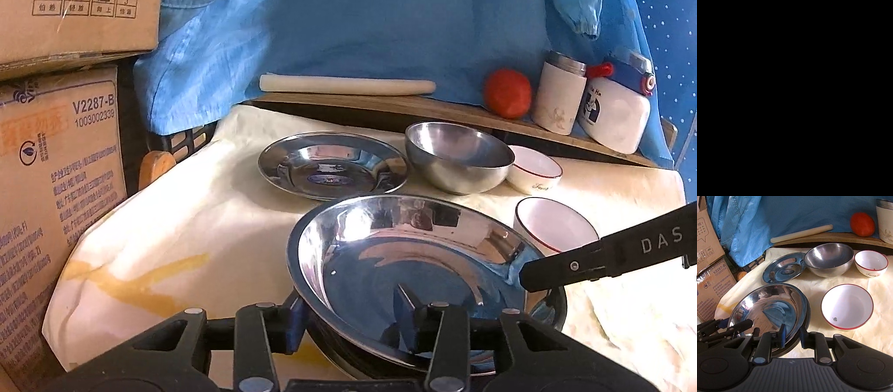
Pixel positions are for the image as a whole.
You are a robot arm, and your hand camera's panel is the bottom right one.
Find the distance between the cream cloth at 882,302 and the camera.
6.6 inches
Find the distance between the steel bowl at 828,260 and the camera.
10.9 inches
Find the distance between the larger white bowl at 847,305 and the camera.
7.6 inches
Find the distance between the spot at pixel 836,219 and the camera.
10.8 inches
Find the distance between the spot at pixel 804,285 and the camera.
10.8 inches
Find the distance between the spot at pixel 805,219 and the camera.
12.8 inches
